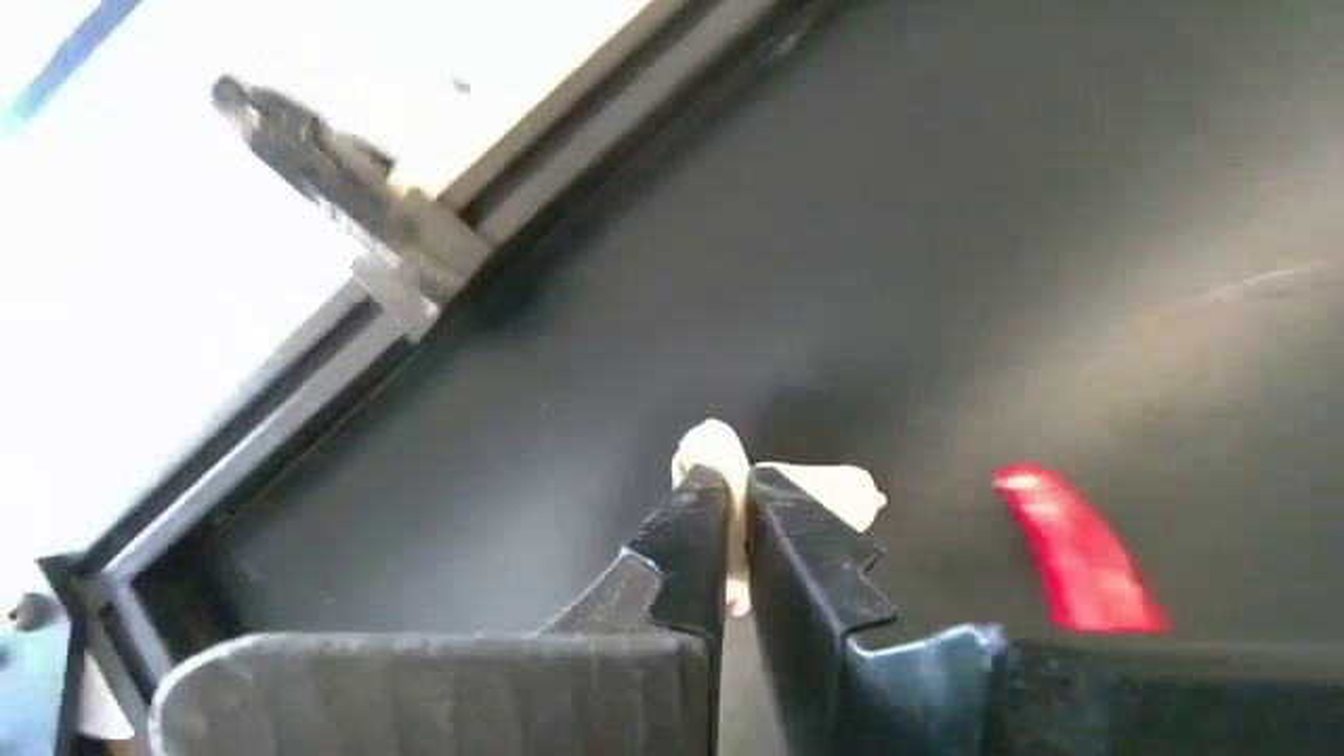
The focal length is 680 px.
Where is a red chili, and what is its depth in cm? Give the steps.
Location: (1099, 597)
Opposite edges: (1042, 573), (1112, 531)
Size in the image = sqrt((1112 - 1042)**2 + (573 - 531)**2) = 82 px
True size ~ 1.5 cm
Distance from the camera = focal length * true size / size in the image = 680 * 1.5 / 82 = 12.4 cm
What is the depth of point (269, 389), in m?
0.153
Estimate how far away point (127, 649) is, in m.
0.164
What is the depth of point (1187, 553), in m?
0.130
